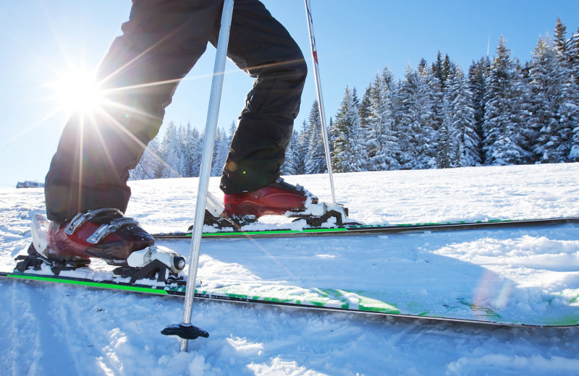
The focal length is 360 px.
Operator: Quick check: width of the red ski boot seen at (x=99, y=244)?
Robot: 0.101 m
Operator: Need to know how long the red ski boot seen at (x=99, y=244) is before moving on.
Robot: 0.320 m
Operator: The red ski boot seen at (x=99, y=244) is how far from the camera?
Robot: 0.749 m
